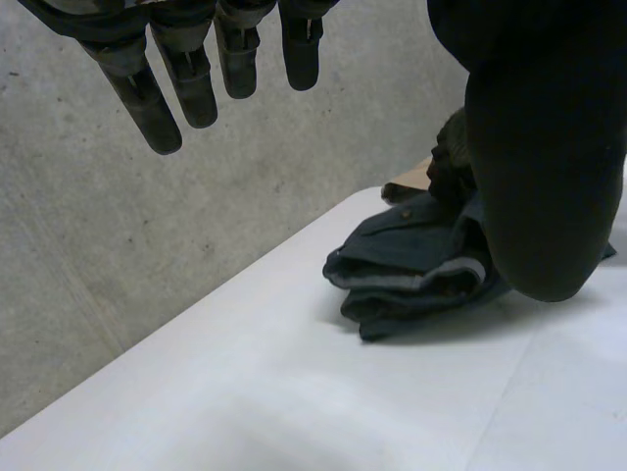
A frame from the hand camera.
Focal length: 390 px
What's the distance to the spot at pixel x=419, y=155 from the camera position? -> Depth: 118.1 centimeters.
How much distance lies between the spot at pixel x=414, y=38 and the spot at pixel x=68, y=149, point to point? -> I'd say 100.2 centimeters.
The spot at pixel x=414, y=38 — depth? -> That's 114.8 centimeters.
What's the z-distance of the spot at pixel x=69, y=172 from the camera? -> The camera is 56.6 centimeters from the spot at pixel x=69, y=172.
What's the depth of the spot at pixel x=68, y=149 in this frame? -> It's roughly 56.5 centimeters from the lens.
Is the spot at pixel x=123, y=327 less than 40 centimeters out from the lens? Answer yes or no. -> no
